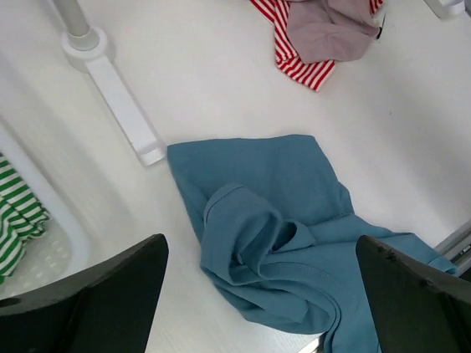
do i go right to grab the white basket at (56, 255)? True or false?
False.
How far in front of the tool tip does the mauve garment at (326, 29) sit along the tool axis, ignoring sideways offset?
396 millimetres.
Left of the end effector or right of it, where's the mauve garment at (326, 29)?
Right.
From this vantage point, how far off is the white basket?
365 millimetres.
